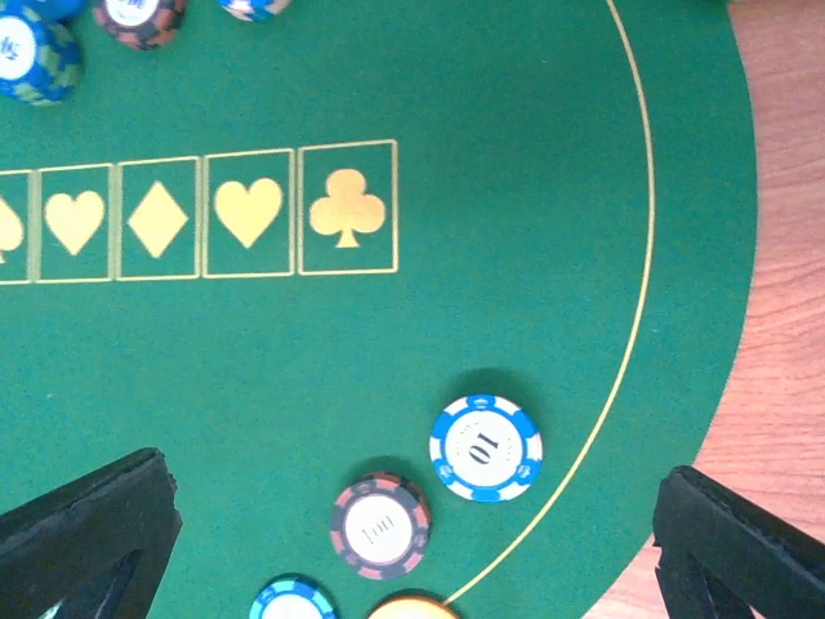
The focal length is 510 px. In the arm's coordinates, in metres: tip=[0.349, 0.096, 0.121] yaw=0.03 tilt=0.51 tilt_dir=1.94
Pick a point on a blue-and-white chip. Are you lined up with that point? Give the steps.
Blue-and-white chip: at (486, 446)
Going straight down, the gripper lands at: (467, 406)
Error right in the picture ≈ 0.007 m
Error up in the picture ≈ -0.015 m
Picture right, in the arm's axes = (cos(yaw), sin(yaw)) = (cos(0.03), sin(0.03)) = (1.000, 0.030)
Picture up, in the arm's axes = (-sin(yaw), cos(yaw)) = (-0.030, 1.000)
Move = error right * picture right + error up * picture up = 0.007 * (1.000, 0.030) + (-0.015) * (-0.030, 1.000) = (0.007, -0.015) m
Goal = tip + move = (0.349, 0.096) + (0.007, -0.015) = (0.356, 0.081) m
Length of the move = sqrt(0.007^2 + (-0.015)^2) = 0.017 m
Lined up (within 0.02 m)? 0.017 < 0.02, so yes
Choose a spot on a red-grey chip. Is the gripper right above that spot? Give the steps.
Red-grey chip: at (380, 526)
Going straight down, the gripper lands at: (467, 406)
Error right in the picture ≈ -0.034 m
Error up in the picture ≈ -0.049 m
Picture right, in the arm's axes = (cos(yaw), sin(yaw)) = (cos(0.03), sin(0.03)) = (1.000, 0.030)
Picture up, in the arm's axes = (-sin(yaw), cos(yaw)) = (-0.030, 1.000)
Move = error right * picture right + error up * picture up = -0.034 * (1.000, 0.030) + (-0.049) * (-0.030, 1.000) = (-0.033, -0.050) m
Goal = tip + move = (0.349, 0.096) + (-0.033, -0.050) = (0.316, 0.046) m
Length of the move = sqrt((-0.033)^2 + (-0.050)^2) = 0.060 m
Lined up (within 0.02 m)? 0.060 >= 0.02, so no
